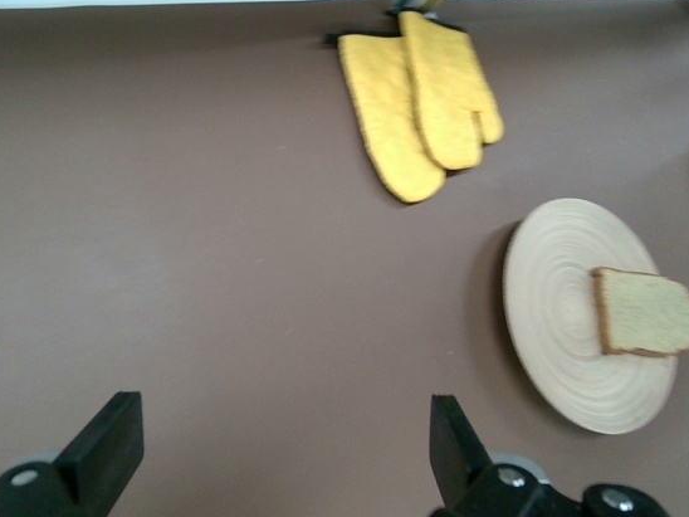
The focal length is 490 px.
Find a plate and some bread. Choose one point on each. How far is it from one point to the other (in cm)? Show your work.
Plate: pixel (610, 394), depth ≈ 61.5 cm
Bread: pixel (646, 310), depth ≈ 66.3 cm
Offset in the image plane ≈ 12.6 cm
Depth offset = 66.3 − 61.5 = 4.8 cm
Total distance = √(offset in the image plane² + depth offset²) = √(12.6² + 4.8²) = 13.5 cm
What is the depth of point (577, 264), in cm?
66.0
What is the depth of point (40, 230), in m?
0.420
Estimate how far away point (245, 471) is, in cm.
43.1
